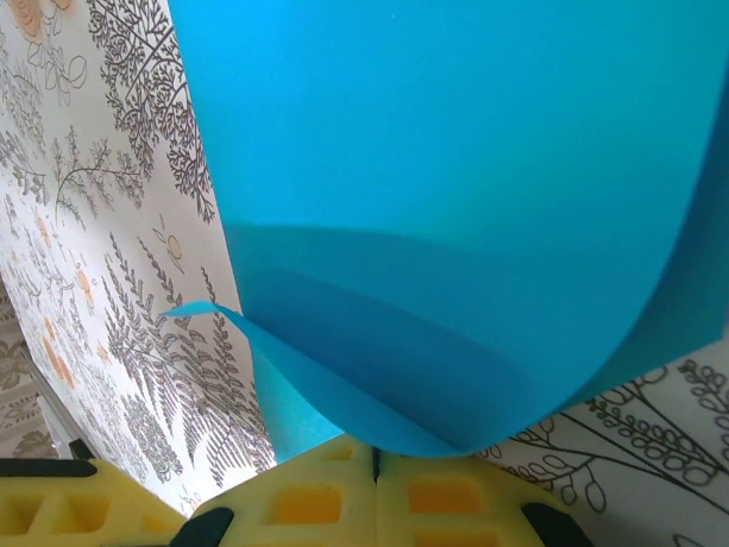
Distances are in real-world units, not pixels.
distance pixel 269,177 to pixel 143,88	2 inches
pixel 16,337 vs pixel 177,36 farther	Pixel 16,337
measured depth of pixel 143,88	5 inches
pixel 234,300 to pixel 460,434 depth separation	2 inches
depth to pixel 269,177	4 inches
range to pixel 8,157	10 inches
